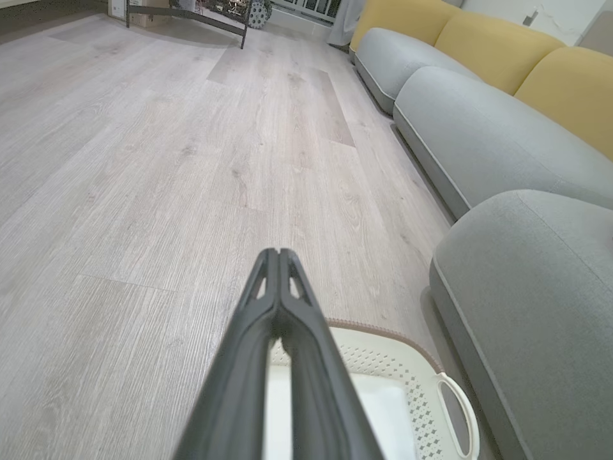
[request] Which is nearer to us in this shot, the surface at (134, 198) or the surface at (284, 27)?
[reply] the surface at (134, 198)
[request] At what distance from the camera does the surface at (599, 348) appear?
[reply] 41.2 centimeters
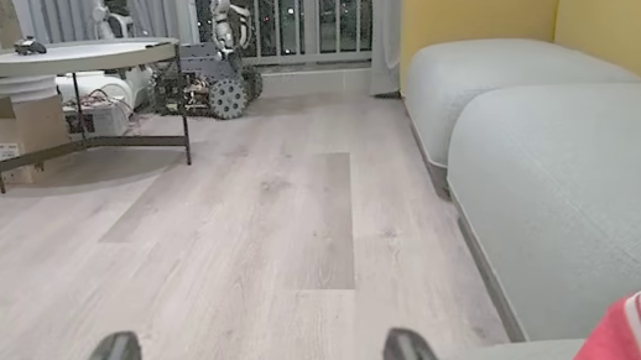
[request] Which is nearer to us in this shot, the surface at (271, 319) or the surface at (198, 186)?
[reply] the surface at (271, 319)
[request] At what distance from the camera does the surface at (485, 120) appear?
[reply] 149.1 centimeters
